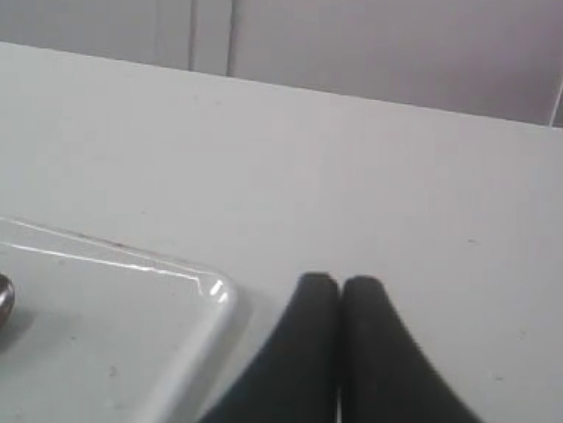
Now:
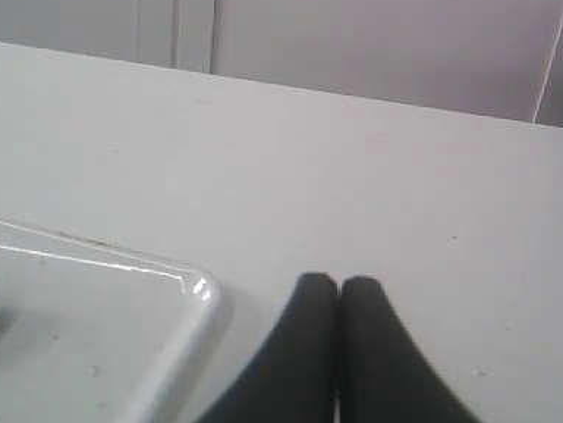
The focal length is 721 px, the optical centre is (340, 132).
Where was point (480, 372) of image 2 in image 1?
[495, 377]
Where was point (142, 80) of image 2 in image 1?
[160, 81]
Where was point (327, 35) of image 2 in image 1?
[344, 37]
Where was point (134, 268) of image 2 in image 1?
[151, 269]
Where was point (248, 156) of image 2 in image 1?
[264, 158]
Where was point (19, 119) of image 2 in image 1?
[39, 121]
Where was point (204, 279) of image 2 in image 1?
[221, 281]
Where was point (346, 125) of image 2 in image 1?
[362, 127]
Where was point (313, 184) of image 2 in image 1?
[328, 186]
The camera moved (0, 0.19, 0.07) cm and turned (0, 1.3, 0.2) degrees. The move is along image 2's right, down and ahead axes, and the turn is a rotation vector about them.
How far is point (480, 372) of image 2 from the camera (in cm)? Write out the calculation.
In image 1: (495, 377)
Lens distortion: small
With the camera's turn undone = (495, 377) rotated by (0, -1.3, -0.2) degrees = (479, 375)
Parallax in y = 375 - 372 = 3 px, too small to triangulate
Depth by eye ~ 42.0 cm
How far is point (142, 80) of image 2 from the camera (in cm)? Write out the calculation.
In image 1: (160, 81)
Lens distortion: small
With the camera's turn undone = (160, 81) rotated by (0, -1.3, -0.2) degrees = (142, 81)
Parallax in y = 81 - 80 = 1 px, too small to triangulate
Depth by eye ~ 78.4 cm
